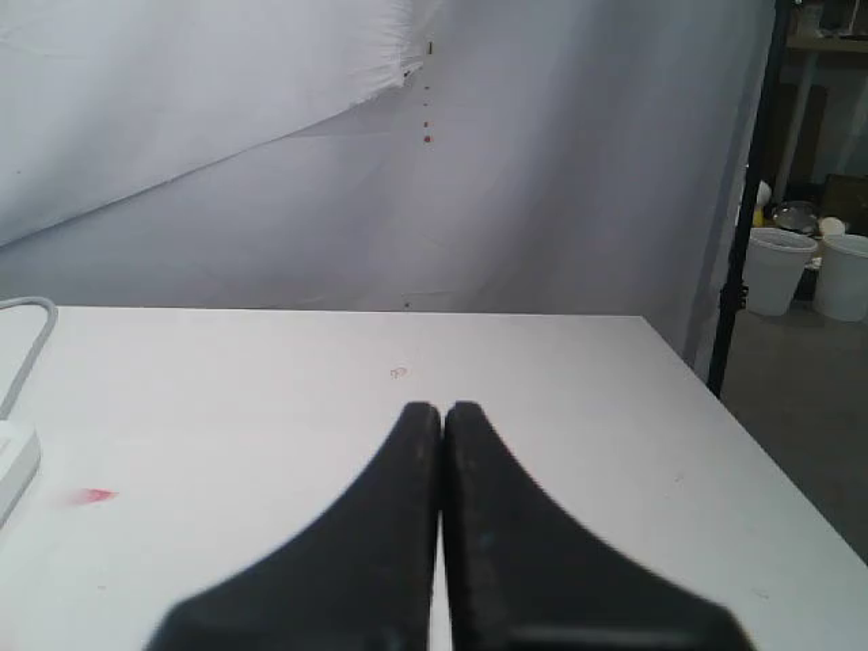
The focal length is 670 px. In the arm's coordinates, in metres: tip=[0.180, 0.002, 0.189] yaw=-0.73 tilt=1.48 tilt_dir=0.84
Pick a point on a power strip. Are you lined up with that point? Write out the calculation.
Power strip: pixel (25, 455)
Going straight down, the gripper lands: below the image
Gap right in the image ≈ -0.247 m
Gap up in the image ≈ 0.251 m
Image right, in the arm's axes = (cos(yaw), sin(yaw)) = (cos(-0.73), sin(-0.73)) = (0.745, -0.667)
Image up, in the arm's axes = (-sin(yaw), cos(yaw)) = (0.667, 0.745)
Move = gap right × image right + gap up × image up = -0.247 × (0.745, -0.667) + 0.251 × (0.667, 0.745) = (-0.017, 0.352) m
Target = tip + move = (0.180, 0.002) + (-0.017, 0.352) = (0.163, 0.354) m
Length of the move = √((-0.017)² + 0.352²) = 0.352 m
Lined up (within 0.02 m)? 0.352 ≥ 0.02, so no
